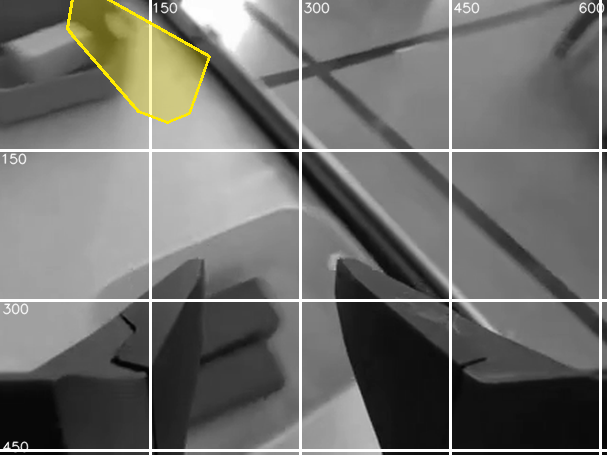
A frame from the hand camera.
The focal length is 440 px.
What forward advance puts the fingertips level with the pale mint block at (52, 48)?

Approximately 29.5 cm.

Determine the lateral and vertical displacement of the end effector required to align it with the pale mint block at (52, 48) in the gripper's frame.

16.8 cm left and 5.2 cm up, roughly.

